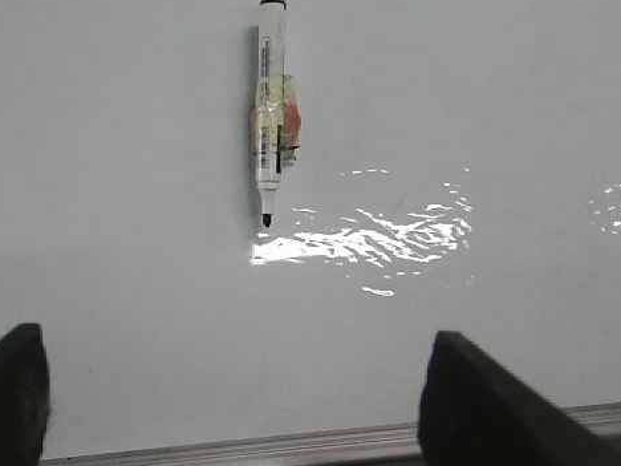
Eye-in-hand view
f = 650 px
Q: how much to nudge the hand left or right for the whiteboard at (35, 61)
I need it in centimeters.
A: 11.7 cm to the left.
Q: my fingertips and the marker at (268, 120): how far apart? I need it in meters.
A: 0.266 m.
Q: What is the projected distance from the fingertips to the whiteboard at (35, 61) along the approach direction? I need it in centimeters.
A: 29.8 cm.
